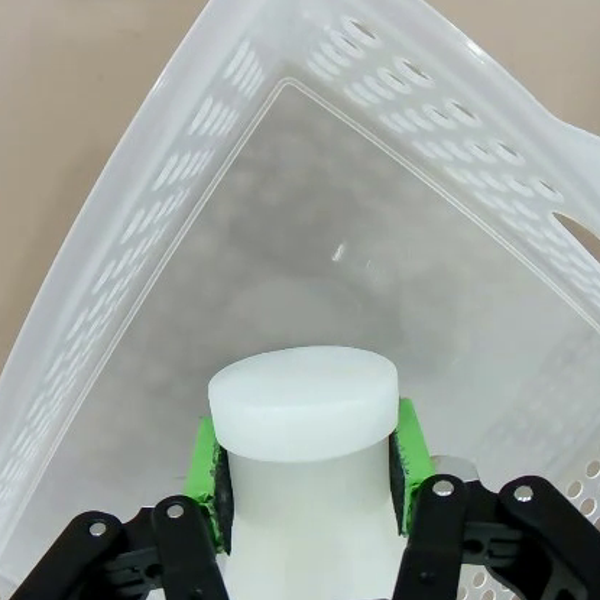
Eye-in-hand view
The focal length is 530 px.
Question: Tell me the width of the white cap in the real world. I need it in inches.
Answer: ~1.9 in

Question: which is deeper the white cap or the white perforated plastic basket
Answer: the white perforated plastic basket

